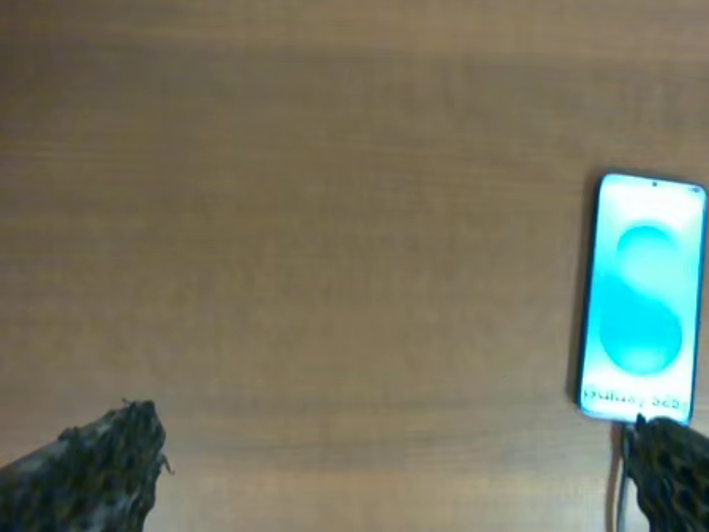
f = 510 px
**From the wrist camera view, how far is the slim blue-screened smartphone at x=645, y=272 from the fingertips?
A. 12 inches
B. 7 inches**
A.

